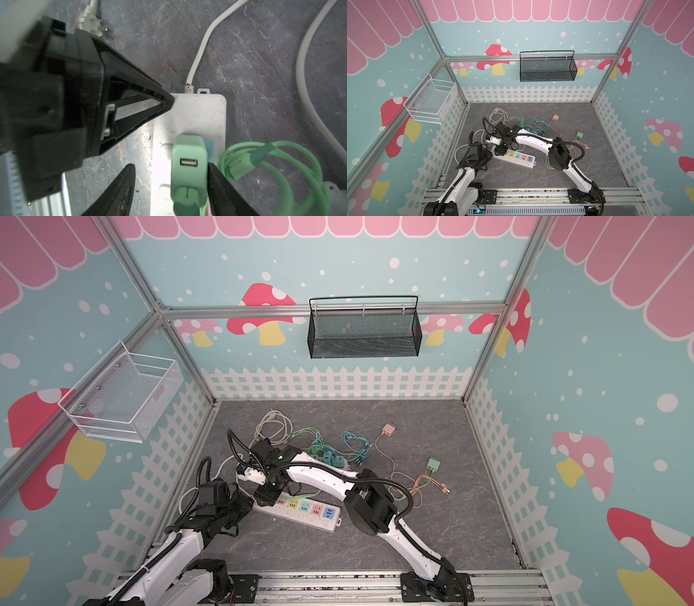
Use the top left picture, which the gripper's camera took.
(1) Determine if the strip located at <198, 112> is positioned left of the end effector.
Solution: No
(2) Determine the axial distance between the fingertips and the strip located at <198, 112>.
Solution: 1.9 inches ahead.
